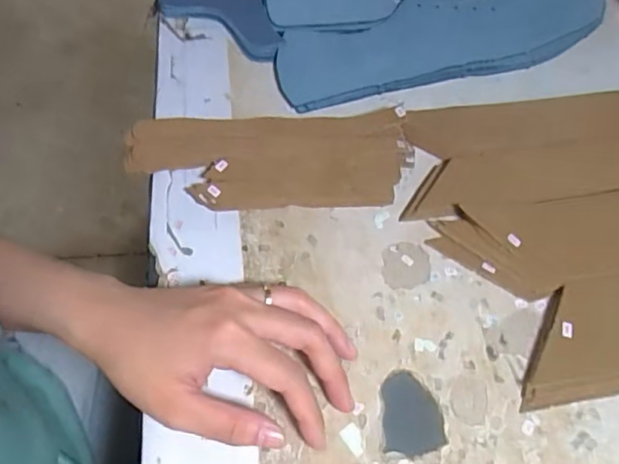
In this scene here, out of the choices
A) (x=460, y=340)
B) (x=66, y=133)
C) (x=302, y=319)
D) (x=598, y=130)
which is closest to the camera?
(x=302, y=319)

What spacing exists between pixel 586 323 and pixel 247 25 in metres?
0.33

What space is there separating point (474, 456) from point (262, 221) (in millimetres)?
178

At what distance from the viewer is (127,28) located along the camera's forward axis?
5.138ft

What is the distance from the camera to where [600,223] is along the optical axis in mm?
388

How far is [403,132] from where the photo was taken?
0.41 metres

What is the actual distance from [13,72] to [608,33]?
5.047 feet

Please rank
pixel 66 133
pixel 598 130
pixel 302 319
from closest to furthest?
1. pixel 302 319
2. pixel 598 130
3. pixel 66 133

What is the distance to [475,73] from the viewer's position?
462mm

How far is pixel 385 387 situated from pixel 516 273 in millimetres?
113

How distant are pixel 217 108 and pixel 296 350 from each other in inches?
7.93

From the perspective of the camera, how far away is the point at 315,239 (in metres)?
0.38

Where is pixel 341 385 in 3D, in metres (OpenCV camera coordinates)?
(0.015, 0.079, 0.322)

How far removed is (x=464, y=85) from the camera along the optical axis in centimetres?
45.8

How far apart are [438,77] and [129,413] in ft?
1.25

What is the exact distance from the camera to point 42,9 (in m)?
1.62

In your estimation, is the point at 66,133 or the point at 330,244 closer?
the point at 330,244

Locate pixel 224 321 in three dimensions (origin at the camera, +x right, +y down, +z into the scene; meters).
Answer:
(-0.043, 0.042, 0.291)

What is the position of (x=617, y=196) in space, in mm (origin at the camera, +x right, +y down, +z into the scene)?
(201, -26, 396)

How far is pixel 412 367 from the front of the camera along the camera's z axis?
348 mm

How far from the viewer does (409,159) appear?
0.41m

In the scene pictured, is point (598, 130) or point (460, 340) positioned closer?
point (460, 340)

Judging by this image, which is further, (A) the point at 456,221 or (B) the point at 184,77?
(B) the point at 184,77
